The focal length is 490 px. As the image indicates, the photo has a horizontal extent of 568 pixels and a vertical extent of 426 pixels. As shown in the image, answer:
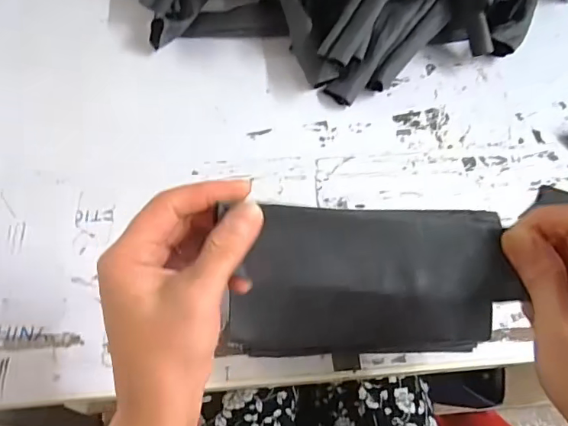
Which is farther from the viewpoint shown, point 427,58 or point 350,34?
point 427,58

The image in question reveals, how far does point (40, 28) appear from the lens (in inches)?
22.35

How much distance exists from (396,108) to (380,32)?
0.266 ft

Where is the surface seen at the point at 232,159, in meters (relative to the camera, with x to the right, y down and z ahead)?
(-0.051, -0.053, 0.486)

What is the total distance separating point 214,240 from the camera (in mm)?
256

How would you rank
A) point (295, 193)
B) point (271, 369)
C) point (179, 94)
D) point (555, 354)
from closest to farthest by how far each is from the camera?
point (555, 354), point (271, 369), point (295, 193), point (179, 94)

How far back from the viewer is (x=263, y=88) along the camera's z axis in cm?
53.1

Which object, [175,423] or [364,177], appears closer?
[175,423]

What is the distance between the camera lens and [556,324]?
0.25 m

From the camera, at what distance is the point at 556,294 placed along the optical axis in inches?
9.96

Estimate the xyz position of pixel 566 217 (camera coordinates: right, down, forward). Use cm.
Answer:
(14.8, 0.2, 25.6)

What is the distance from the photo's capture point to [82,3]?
1.941 ft

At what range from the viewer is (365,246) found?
273 millimetres

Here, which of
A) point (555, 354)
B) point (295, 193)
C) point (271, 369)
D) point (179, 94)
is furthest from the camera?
point (179, 94)

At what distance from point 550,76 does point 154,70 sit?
0.44 m

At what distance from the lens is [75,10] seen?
586 mm

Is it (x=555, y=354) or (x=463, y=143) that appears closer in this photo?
(x=555, y=354)

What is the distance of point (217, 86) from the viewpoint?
0.54 m

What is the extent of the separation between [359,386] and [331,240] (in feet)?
1.01

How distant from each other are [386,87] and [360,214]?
0.975 feet

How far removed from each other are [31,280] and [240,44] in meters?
0.33

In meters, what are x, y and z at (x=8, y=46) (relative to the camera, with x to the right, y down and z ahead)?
(-0.309, -0.186, 0.548)

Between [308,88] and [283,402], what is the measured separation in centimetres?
34.7
